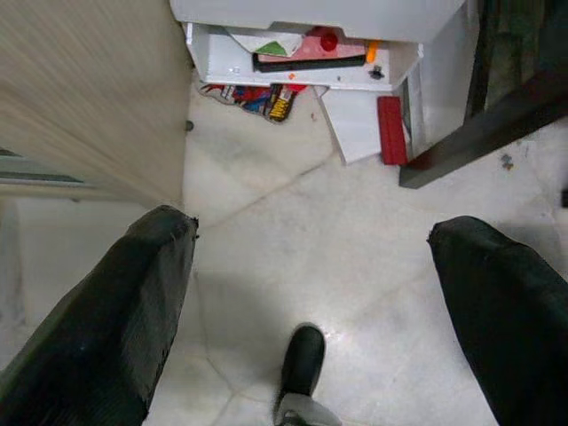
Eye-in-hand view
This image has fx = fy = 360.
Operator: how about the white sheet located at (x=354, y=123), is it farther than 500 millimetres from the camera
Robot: yes
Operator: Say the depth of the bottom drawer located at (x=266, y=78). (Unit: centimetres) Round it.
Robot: The depth is 66 centimetres.
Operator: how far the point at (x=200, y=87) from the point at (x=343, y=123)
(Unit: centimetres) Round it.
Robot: About 29 centimetres.
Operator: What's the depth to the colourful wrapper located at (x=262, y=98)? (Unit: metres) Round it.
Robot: Its depth is about 0.70 metres.
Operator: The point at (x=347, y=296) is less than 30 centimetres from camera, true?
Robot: no
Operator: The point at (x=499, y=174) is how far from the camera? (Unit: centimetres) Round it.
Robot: Somewhere near 73 centimetres.
